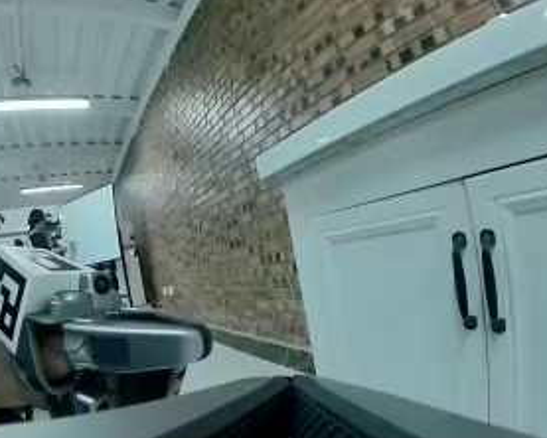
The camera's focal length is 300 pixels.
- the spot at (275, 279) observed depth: 1581 mm
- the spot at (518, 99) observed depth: 261 mm
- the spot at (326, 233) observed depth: 516 mm
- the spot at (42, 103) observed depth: 2977 mm
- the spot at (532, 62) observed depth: 230 mm
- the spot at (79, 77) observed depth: 3016 mm
